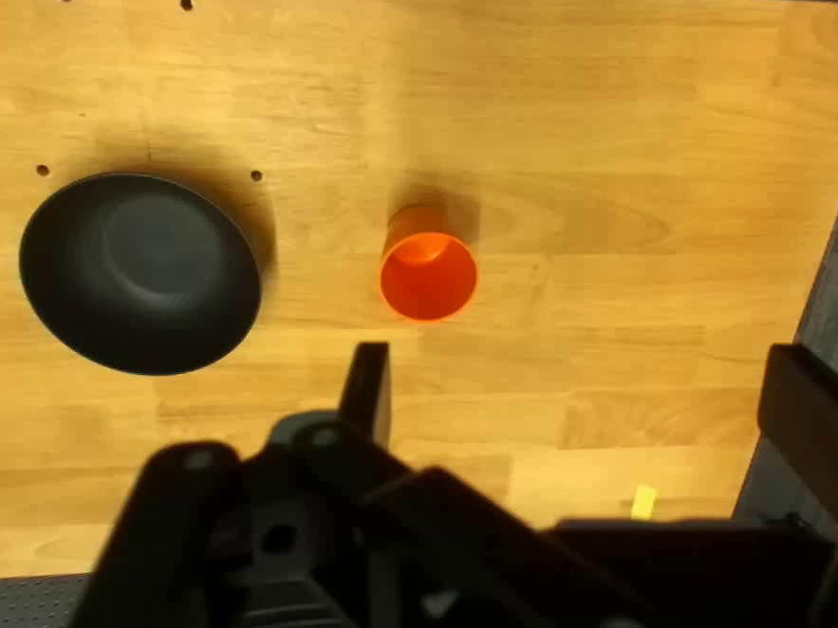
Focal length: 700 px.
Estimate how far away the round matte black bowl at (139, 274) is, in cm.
56.4
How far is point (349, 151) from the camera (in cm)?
56.1
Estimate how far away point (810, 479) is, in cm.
13.9
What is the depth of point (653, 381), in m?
0.714
